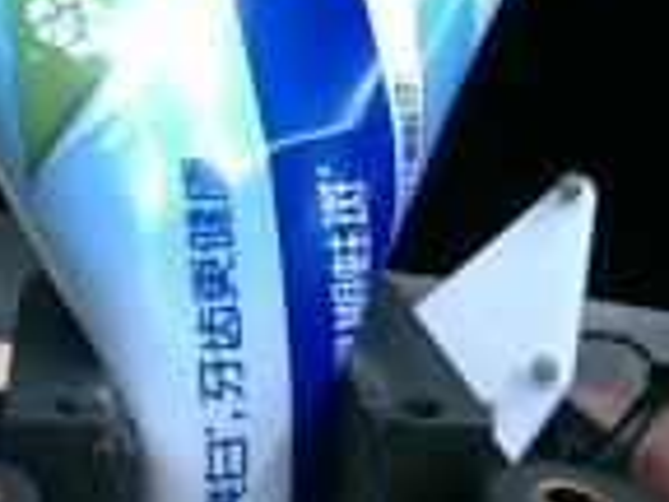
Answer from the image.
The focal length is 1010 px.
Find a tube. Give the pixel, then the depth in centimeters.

(220, 151), 8.1 cm

